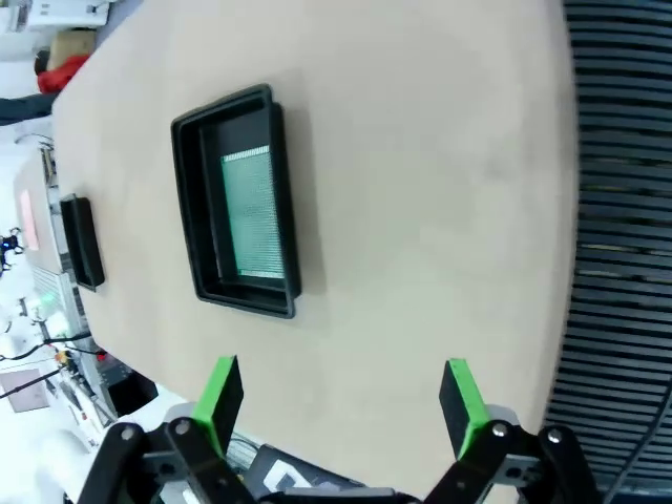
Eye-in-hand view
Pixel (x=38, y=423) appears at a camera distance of 2143mm.
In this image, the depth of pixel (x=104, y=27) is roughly 1949mm.
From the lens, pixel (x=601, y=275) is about 175mm away.
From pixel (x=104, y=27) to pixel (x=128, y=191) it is 2560mm.
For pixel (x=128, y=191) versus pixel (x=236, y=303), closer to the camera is pixel (x=236, y=303).
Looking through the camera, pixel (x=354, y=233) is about 285mm away.
